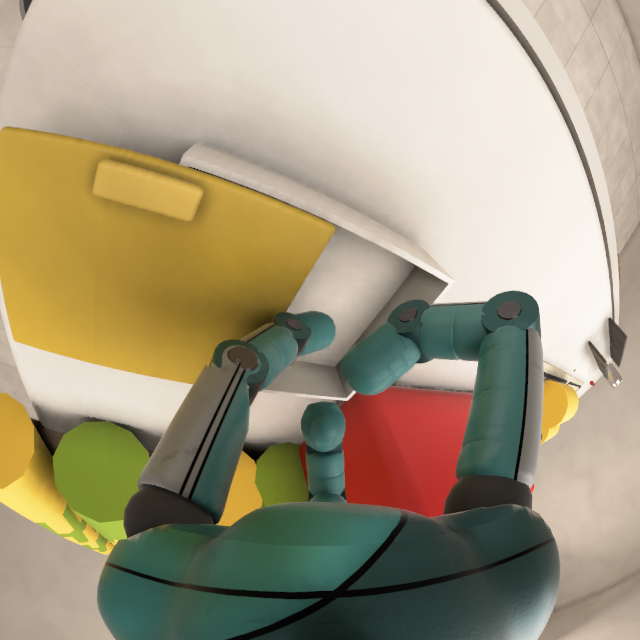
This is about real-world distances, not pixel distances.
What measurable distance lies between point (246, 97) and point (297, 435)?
1.032 feet

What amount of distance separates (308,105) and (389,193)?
0.213 feet

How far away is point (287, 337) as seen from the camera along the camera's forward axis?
4.21 inches

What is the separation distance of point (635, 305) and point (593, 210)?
117.61 inches

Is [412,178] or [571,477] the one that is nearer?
[412,178]

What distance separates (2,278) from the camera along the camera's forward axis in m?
0.067

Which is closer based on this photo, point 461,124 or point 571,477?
point 461,124

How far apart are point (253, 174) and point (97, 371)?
19.1 cm

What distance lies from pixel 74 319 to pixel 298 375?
0.138 meters

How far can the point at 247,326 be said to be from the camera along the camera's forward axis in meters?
0.122

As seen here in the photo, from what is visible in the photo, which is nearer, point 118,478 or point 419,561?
point 419,561

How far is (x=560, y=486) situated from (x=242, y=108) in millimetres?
3375

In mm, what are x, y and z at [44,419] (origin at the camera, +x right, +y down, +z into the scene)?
(-291, 105, 192)

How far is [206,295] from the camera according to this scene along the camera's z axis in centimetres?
10.6

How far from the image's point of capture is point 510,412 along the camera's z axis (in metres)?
0.050

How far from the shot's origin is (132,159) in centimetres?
6.5

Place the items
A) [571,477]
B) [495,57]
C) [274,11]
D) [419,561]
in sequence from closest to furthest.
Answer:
[419,561]
[274,11]
[495,57]
[571,477]

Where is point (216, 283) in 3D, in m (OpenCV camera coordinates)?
(-0.039, -0.014, 0.104)

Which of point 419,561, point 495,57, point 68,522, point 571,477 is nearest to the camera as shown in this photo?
point 419,561

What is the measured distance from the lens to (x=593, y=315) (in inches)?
14.70

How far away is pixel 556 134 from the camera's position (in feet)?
0.423

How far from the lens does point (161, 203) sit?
0.072 metres

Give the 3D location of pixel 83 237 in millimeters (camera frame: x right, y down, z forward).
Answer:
(-83, -29, 74)
